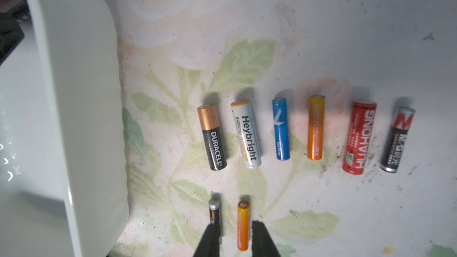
1. Is the dark blue battery at 279,102 on the gripper's right or left side?
Right
2. Is the small orange battery at 316,100 on the gripper's right or left side?
Right
3. Is the red battery at 362,118 on the gripper's right or left side?
Right
4. wrist cam: the dark blue battery at 279,102 above or below the jaws' center line, how far
Round it.
4 cm up
5. How far is the small orange battery at 316,100 displaced vertically from the end effector's aim, in the end effector frame? Round it.
4 cm up
6. Find the depth of the red battery at 362,118. Round it.
About 13 cm
